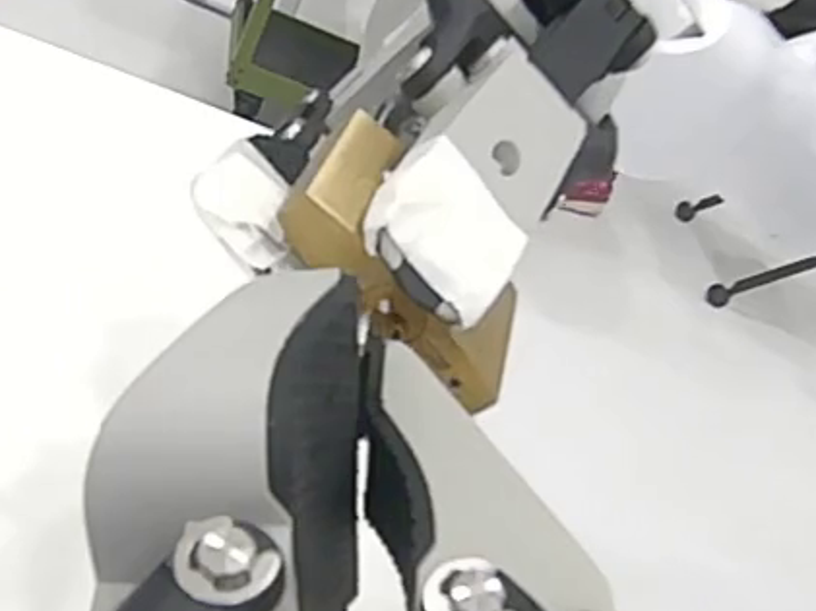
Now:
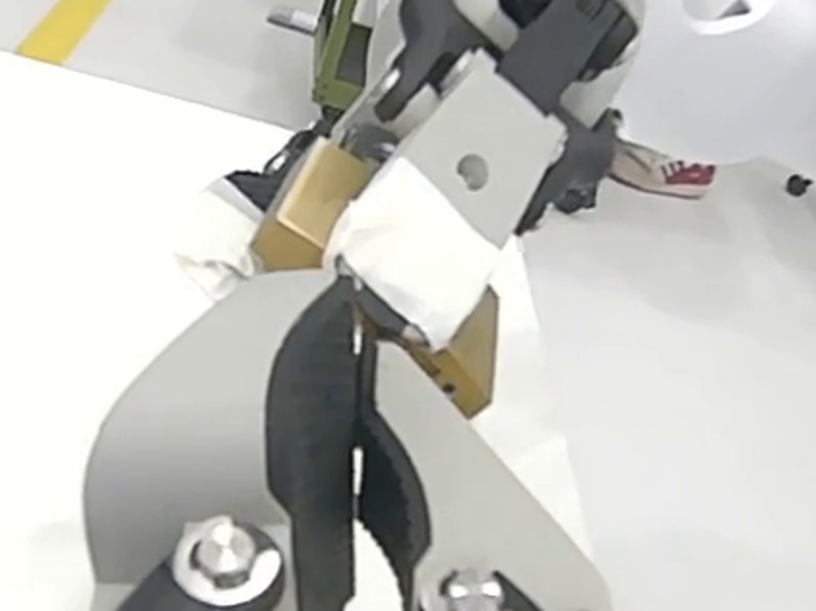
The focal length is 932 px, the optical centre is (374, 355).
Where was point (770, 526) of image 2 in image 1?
[644, 535]
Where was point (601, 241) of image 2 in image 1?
hidden
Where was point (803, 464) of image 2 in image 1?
[677, 478]
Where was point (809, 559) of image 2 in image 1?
[678, 568]
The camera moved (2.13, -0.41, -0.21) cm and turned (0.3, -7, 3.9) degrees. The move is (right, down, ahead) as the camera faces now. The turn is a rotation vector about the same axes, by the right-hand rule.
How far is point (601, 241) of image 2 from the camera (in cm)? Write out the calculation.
In image 1: hidden, so can't triangulate
Depth ≈ 209.0 cm
